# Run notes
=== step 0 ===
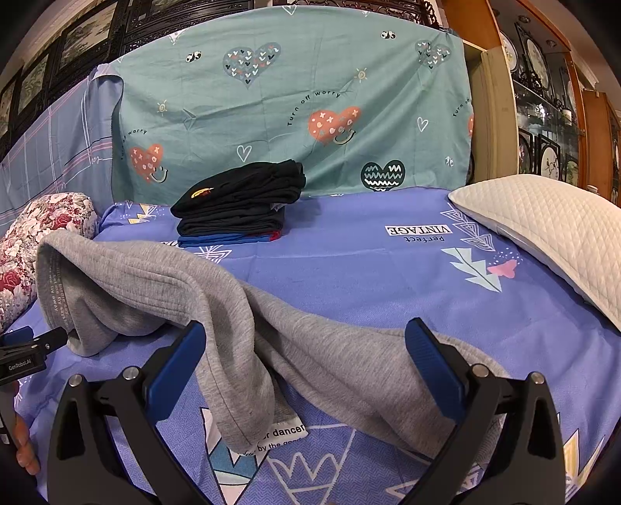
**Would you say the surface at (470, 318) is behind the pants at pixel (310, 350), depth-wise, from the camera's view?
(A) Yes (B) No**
A

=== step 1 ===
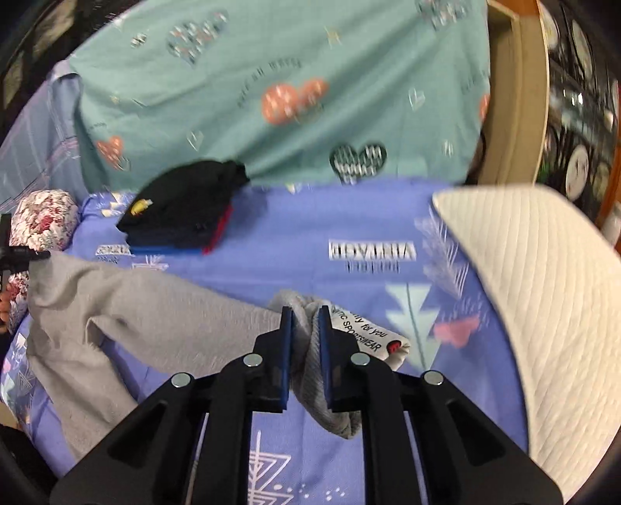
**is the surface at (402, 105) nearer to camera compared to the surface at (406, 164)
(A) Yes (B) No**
A

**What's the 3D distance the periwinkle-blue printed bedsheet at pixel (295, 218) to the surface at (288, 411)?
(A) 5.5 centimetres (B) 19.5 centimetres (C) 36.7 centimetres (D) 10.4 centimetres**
C

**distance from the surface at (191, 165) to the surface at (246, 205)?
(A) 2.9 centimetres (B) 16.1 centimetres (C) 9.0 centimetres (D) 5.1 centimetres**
B

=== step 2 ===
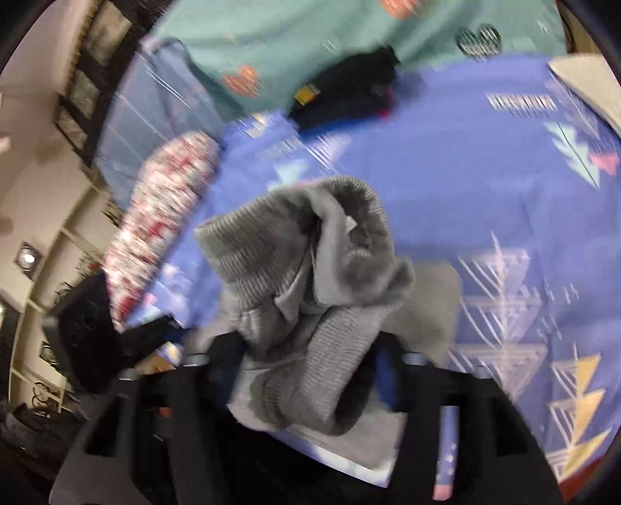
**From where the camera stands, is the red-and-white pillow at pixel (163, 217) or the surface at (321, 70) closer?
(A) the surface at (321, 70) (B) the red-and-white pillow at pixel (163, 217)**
A

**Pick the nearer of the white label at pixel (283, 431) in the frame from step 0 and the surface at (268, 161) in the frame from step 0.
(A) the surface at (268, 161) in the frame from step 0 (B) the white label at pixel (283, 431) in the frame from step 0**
B

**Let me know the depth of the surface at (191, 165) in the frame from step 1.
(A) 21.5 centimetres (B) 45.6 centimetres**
B

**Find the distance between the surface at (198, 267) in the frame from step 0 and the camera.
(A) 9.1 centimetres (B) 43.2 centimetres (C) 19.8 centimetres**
C

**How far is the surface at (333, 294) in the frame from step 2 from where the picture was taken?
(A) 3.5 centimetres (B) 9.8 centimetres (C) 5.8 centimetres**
B

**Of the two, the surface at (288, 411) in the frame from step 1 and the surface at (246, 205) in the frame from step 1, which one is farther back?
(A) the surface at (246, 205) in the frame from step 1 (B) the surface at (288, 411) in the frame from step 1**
A

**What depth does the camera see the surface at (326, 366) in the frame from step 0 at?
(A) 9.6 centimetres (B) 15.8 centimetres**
B

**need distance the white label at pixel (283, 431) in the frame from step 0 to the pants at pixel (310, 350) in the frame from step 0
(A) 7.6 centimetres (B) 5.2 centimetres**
A

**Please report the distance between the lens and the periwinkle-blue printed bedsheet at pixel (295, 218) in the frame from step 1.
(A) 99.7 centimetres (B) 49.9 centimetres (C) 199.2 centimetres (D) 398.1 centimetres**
B

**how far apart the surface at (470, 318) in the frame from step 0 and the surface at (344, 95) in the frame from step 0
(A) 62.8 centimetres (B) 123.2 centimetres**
A

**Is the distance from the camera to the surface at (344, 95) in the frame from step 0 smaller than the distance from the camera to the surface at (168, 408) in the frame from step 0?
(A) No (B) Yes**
A

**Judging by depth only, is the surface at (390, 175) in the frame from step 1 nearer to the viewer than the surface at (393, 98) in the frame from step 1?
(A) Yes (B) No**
B

